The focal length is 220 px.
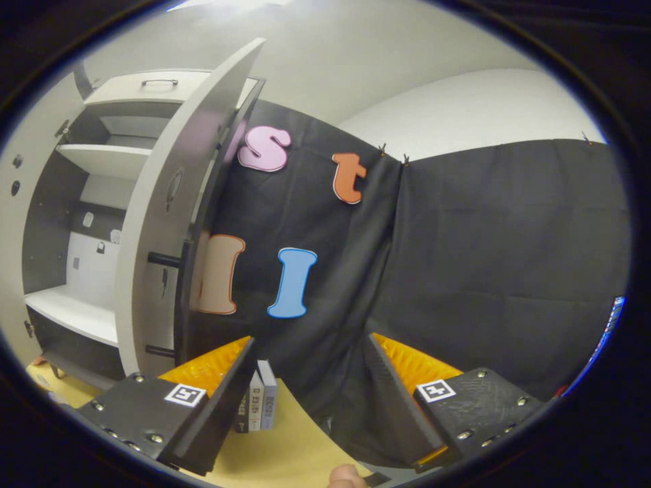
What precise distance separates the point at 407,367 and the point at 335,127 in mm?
1138

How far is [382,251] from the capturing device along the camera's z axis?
97.5 centimetres

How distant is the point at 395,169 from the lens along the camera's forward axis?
1085mm

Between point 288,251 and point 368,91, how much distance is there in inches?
68.50

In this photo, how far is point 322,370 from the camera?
84.9 centimetres

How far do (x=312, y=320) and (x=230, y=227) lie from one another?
523 mm

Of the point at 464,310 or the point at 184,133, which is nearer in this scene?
the point at 184,133

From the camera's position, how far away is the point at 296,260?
2.686 feet

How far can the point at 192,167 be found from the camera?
0.223 m

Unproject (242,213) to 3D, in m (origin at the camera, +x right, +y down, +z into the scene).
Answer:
(-0.291, -0.125, 0.721)

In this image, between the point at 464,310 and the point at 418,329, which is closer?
the point at 464,310

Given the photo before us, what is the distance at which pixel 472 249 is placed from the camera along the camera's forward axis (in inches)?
25.61

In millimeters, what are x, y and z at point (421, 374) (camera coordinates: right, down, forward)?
(50, 73, 83)

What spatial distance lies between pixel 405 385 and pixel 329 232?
0.826 meters

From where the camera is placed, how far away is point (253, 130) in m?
0.742

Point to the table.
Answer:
[287, 454]

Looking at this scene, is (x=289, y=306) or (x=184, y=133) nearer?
(x=184, y=133)

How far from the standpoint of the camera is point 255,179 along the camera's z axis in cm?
74.8
